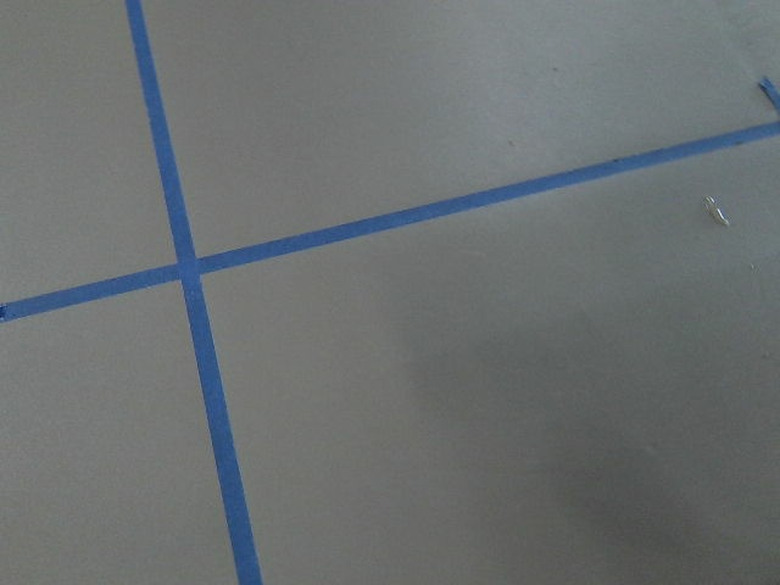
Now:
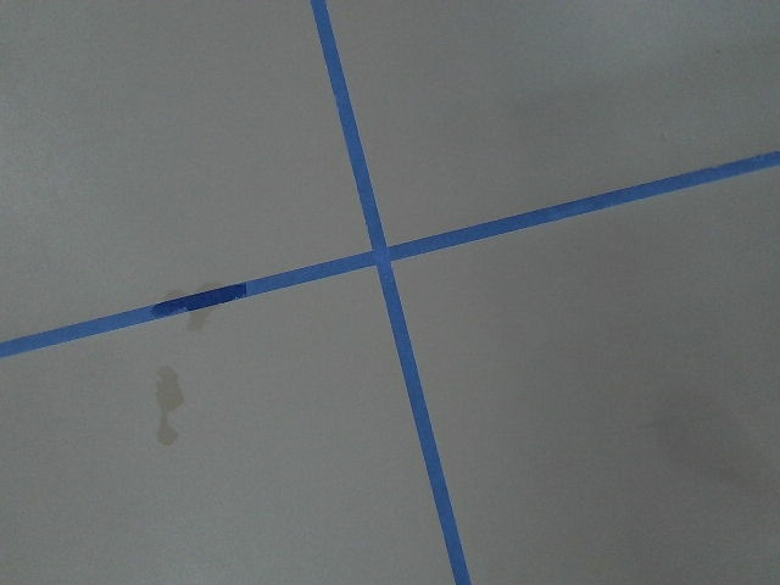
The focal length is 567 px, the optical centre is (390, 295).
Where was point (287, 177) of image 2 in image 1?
[80, 185]
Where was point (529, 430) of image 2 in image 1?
[380, 485]
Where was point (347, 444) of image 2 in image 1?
[120, 519]
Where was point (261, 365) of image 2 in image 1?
[9, 409]
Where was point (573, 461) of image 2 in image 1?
[443, 526]
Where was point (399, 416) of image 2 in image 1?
[198, 473]
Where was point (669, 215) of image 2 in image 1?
[530, 218]
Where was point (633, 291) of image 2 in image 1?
[498, 302]
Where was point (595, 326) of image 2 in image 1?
[457, 343]
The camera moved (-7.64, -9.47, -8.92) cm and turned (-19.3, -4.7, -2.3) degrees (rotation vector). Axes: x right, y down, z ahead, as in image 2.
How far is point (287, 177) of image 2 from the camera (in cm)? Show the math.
Same point in image 1: (80, 185)
Lens distortion: small
With the camera's turn undone = (80, 185) rotated by (19.3, 4.7, 2.3) degrees = (110, -39)
Disparity in y = -39 - 177 = -216 px
Pixels from centre = -39 - 295 = -334 px
Depth = (focal length * move down - pixels from centre * move ahead) / disparity = (567 * (-9.47) - (-334) * (-8.92)) / (-216) = (-5369.49 - 2979.28) / (-216) = -8348.77 / (-216) = 38.7 cm
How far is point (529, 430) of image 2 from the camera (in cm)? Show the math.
Same point in image 1: (380, 485)
Lens distortion: small
With the camera's turn undone = (380, 485) rotated by (19.3, 4.7, 2.3) degrees = (423, 288)
Disparity in y = 288 - 430 = -142 px
Pixels from centre = 288 - 295 = -7 px
Depth = (focal length * move down - pixels from centre * move ahead) / disparity = (567 * (-9.47) - (-7) * (-8.92)) / (-142) = (-5369.49 - 62.44) / (-142) = -5431.93 / (-142) = 38.3 cm
